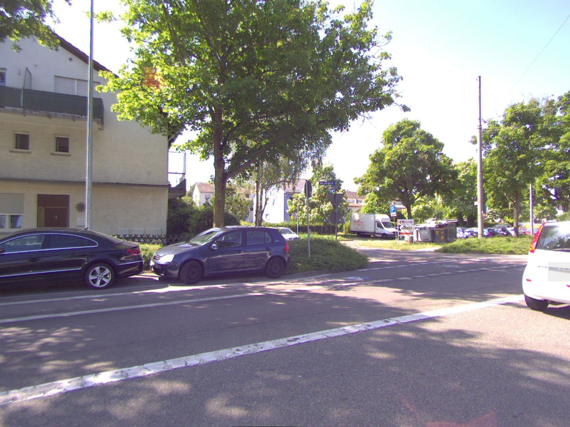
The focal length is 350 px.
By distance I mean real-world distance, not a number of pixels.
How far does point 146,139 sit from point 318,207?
95.6ft

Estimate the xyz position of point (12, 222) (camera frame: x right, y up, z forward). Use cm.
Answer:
(-1255, -41, 1552)

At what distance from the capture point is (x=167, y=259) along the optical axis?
9006 millimetres

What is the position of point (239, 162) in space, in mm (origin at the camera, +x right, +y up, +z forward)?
(-2005, 2132, 15163)

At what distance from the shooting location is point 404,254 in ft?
57.5

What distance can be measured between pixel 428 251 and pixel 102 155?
17.7m

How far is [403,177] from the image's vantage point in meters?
28.7

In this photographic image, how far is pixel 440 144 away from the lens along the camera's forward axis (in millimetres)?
29975

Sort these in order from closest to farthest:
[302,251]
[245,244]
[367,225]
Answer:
[245,244]
[302,251]
[367,225]

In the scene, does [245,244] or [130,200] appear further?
[130,200]

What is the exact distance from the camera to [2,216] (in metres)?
15.2

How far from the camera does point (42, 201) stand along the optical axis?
1572 centimetres

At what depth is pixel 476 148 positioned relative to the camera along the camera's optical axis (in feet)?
76.2

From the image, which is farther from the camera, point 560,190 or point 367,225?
point 367,225

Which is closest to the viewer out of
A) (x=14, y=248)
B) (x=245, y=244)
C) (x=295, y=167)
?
(x=14, y=248)

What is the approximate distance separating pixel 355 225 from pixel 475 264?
118ft

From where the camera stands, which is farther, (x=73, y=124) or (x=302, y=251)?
(x=73, y=124)

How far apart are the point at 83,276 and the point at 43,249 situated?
1.01 metres

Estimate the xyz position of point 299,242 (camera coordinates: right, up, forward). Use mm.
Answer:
(578, -1141, 14489)

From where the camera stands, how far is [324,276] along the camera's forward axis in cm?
1032

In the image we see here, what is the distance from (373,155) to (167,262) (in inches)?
885

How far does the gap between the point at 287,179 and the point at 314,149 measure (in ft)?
8.46

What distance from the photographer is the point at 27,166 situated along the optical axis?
15516 millimetres
